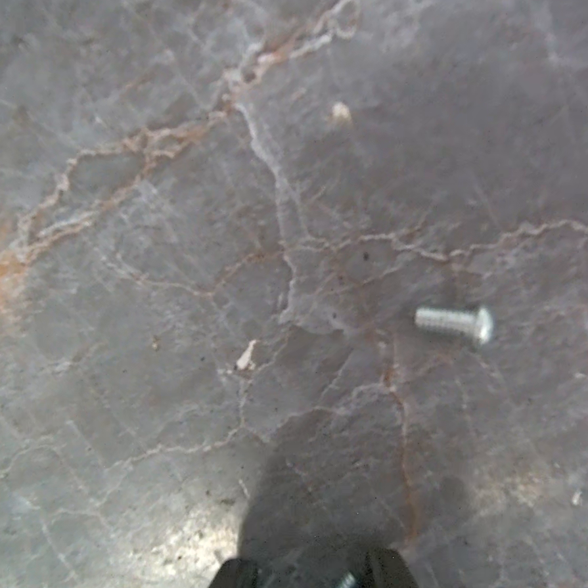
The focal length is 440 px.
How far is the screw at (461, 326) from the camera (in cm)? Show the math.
Physical size ≈ 1.4 cm
Edges: (416, 326), (493, 326)
Apparent size = 493 - 416 = 77 px
Distance from the camera = focal length * physical size / apparent size = 440 * 1.4 / 77 = 8.0 cm
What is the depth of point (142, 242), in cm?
9.1
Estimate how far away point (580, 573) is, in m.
0.095
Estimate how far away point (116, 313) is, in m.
0.094
